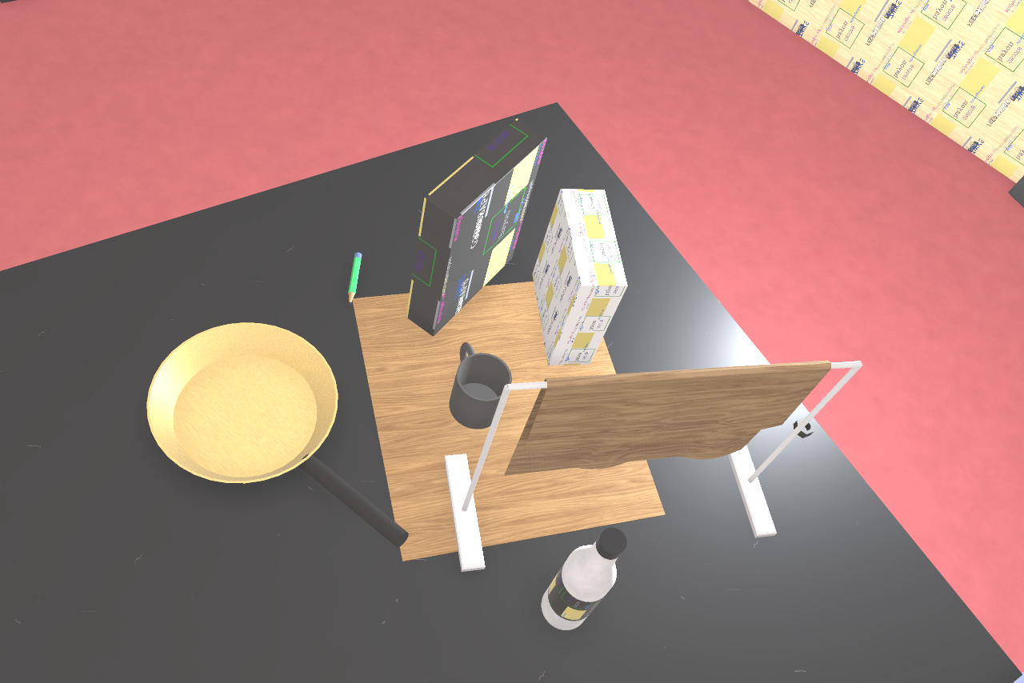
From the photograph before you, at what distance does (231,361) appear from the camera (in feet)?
4.192

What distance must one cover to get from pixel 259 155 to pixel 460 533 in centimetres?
177.3

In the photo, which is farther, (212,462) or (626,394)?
(212,462)

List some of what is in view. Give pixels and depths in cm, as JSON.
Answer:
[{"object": "pan", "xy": [252, 411], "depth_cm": 124.2}, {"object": "nut", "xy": [808, 428], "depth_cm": 139.1}]

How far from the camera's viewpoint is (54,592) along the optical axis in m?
1.076

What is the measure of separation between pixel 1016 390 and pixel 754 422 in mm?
1957

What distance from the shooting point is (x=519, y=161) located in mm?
1218

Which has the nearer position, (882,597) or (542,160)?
(882,597)

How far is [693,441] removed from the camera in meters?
1.181

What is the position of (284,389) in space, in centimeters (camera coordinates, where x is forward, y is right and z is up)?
(126.9, -31.3, -6.5)

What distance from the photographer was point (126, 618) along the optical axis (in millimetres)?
1075

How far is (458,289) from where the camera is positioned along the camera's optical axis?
132.4 cm

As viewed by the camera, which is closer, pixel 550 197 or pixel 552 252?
pixel 552 252

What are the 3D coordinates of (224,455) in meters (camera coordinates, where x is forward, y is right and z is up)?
(1.201, -0.374, -0.148)

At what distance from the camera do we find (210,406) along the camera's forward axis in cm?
123.5

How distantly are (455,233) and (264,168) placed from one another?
63.79 inches

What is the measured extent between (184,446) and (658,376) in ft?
2.055

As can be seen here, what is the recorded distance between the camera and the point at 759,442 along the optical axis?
1368mm
